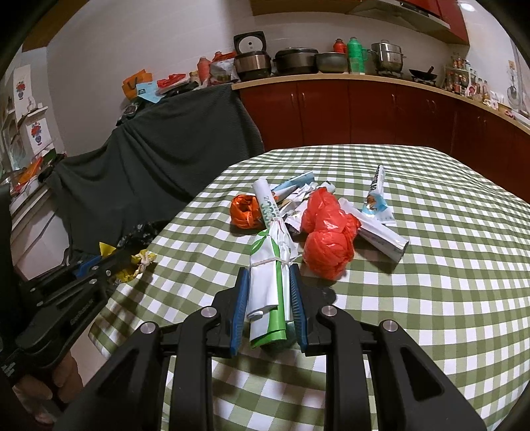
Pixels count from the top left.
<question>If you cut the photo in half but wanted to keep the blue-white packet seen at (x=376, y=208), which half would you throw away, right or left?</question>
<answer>Left</answer>
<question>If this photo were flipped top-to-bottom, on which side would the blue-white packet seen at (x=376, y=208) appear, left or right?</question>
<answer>Right</answer>
